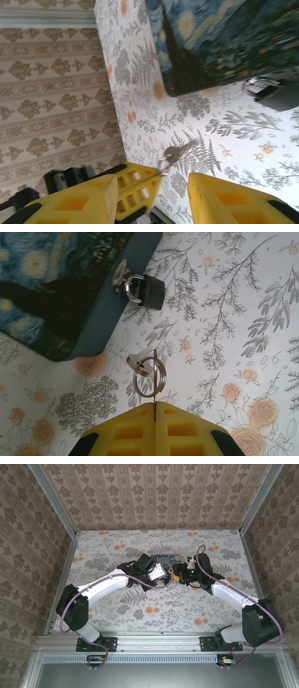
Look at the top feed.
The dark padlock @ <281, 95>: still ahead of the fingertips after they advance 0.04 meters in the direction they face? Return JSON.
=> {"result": true}
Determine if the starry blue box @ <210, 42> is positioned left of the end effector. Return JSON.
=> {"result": false}
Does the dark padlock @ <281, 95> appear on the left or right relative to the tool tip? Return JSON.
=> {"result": "right"}
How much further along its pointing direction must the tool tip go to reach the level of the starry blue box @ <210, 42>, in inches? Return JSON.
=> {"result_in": 3.3}
